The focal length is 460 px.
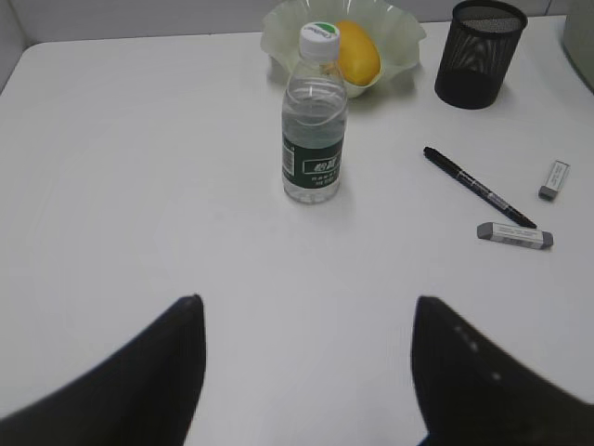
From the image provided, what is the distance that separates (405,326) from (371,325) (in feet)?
0.090

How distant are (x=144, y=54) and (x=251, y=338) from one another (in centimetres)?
45.0

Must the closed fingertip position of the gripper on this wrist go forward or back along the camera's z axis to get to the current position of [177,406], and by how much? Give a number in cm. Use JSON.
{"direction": "back", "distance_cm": 2.1}

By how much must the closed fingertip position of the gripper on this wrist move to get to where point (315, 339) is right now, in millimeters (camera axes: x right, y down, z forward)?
(12, 72, 250)

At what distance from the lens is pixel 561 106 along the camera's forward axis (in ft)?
1.885

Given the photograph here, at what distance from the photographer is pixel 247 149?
20.28 inches

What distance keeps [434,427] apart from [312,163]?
0.329 m

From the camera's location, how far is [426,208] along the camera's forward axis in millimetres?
462

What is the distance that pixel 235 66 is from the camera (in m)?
0.621

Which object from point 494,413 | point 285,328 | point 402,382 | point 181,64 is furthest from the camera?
point 181,64

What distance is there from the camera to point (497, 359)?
0.086 m

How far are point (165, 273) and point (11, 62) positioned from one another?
1.342 feet

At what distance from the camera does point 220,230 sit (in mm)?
439

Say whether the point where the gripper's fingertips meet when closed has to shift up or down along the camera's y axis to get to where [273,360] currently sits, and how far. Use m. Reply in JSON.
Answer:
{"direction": "down", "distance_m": 0.085}

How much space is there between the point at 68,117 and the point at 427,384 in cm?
55.2

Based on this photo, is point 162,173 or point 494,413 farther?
point 162,173

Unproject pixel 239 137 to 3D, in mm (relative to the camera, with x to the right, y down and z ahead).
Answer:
(-66, -79, 528)

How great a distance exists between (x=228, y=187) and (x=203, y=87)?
180mm

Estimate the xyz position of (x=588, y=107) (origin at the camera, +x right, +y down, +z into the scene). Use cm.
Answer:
(36.4, -12.3, 57.4)

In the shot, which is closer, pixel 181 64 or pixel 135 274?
pixel 135 274

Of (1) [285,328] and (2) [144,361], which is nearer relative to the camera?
(2) [144,361]

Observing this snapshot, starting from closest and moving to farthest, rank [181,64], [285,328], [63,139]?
[285,328]
[63,139]
[181,64]

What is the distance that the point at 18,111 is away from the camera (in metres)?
0.551

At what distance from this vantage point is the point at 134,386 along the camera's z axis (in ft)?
0.255

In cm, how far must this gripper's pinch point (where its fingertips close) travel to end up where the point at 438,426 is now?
3.6

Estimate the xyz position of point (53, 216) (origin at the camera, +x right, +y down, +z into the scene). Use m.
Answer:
(-0.236, 0.010, 0.447)

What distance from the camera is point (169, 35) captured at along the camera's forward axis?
2.192ft
